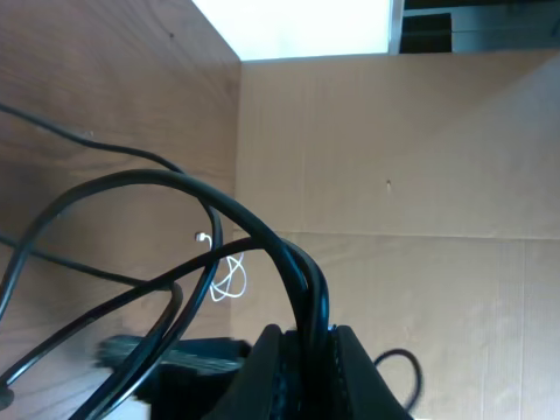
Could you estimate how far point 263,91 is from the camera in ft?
2.996

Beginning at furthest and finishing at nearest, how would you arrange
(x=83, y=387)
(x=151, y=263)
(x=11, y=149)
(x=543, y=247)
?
(x=543, y=247) > (x=151, y=263) > (x=83, y=387) > (x=11, y=149)

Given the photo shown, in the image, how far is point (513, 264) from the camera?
75.9 cm

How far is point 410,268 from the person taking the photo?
2.675 ft

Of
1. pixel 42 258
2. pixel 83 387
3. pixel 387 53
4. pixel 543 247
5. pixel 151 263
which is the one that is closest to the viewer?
pixel 42 258

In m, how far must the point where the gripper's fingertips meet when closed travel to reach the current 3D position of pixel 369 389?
0.036

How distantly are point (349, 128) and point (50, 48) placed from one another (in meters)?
0.594

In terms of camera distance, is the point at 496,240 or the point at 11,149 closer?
the point at 11,149

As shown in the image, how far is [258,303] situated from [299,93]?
0.503 meters

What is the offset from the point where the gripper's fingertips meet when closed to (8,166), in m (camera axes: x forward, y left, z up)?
(0.278, 0.259, 0.075)

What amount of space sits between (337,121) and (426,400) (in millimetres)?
652

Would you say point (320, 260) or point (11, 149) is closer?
point (11, 149)

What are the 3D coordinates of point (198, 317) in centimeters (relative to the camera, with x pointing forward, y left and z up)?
(75.9, 15.7, -21.2)

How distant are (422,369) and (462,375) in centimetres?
8.4

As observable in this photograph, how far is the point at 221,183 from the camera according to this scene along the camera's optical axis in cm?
84.6

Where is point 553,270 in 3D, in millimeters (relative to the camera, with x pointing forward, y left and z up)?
(740, -572, -126)

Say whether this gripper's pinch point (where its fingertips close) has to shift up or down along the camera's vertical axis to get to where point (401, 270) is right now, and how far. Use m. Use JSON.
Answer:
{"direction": "down", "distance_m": 0.099}

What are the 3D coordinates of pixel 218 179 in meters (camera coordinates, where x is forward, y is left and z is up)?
(0.838, 0.131, 0.067)

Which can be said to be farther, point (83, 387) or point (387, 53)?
point (387, 53)

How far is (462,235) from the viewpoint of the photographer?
78.7cm

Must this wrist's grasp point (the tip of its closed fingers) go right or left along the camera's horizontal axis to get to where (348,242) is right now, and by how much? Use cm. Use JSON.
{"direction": "right", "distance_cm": 14.9}

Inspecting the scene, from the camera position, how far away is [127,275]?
546 mm

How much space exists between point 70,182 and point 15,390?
21.5 cm

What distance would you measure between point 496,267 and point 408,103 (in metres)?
0.404

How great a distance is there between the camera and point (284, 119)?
89.7cm

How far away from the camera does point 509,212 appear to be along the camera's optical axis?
0.762 meters

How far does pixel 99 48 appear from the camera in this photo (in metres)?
0.481
